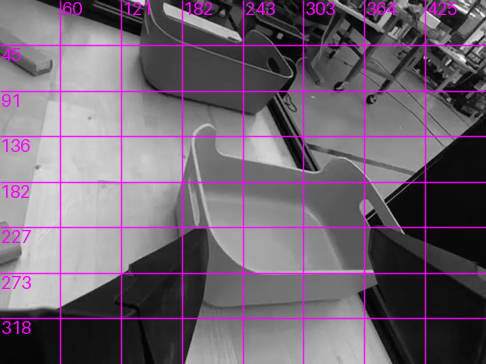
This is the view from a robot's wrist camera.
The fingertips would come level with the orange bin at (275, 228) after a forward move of 213 mm.
